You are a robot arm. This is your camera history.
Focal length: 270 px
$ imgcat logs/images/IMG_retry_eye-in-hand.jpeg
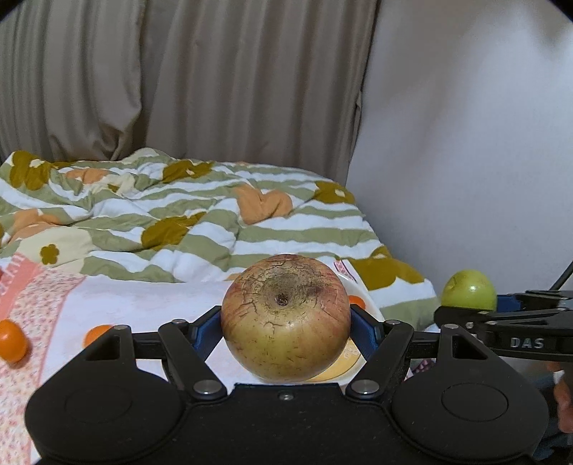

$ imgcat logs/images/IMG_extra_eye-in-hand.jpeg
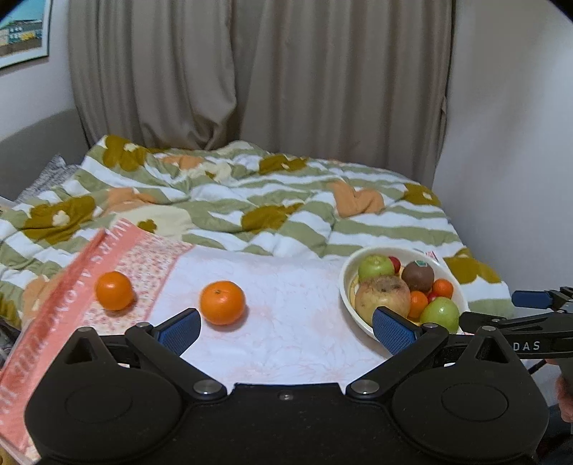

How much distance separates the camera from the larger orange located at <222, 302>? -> 30.8 centimetres.
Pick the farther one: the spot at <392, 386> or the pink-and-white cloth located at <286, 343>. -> The pink-and-white cloth located at <286, 343>.
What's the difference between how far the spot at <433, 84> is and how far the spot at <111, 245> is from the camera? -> 61.8 centimetres.
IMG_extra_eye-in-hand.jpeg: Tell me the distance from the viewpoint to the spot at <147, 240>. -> 47.2 centimetres.
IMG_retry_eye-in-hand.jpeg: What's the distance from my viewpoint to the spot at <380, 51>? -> 97.0 centimetres.
